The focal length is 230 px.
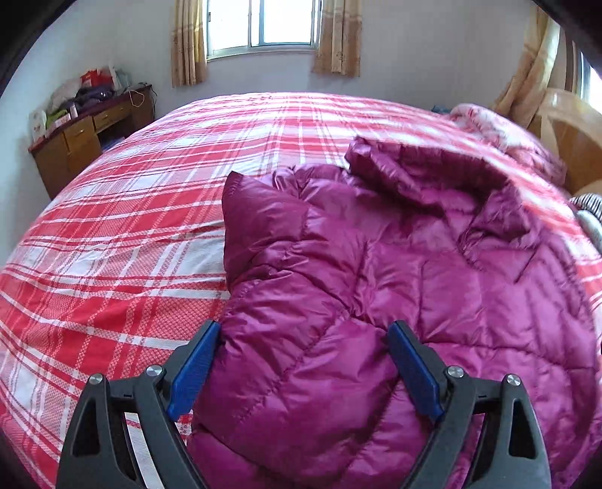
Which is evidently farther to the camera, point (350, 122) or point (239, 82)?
point (239, 82)

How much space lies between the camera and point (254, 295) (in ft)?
0.362

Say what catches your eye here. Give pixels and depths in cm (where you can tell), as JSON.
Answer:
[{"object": "sleeve", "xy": [271, 240], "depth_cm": 12.8}, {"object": "red plaid bed", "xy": [131, 225], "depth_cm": 20.9}, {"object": "wooden desk", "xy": [87, 143]}]

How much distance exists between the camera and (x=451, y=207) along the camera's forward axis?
21.5 cm

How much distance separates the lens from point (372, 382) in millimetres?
88

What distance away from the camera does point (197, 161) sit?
31.5cm

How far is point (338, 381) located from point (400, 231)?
126 mm

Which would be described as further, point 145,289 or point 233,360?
point 145,289

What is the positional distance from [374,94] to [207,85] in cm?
144.9

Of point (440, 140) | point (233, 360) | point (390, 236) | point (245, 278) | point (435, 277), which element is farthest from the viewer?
point (440, 140)

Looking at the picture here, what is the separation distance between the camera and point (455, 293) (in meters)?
0.134

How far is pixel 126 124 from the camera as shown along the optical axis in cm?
131.1

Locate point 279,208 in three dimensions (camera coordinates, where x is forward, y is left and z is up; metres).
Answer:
(0.137, 0.014, 0.030)

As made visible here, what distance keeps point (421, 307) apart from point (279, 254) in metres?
0.088

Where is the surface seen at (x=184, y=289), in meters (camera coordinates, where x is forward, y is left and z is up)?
(0.155, 0.087, -0.023)

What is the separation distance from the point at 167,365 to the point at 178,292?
0.094m

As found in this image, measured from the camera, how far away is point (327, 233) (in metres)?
0.132

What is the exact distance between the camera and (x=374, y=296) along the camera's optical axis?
12.4cm
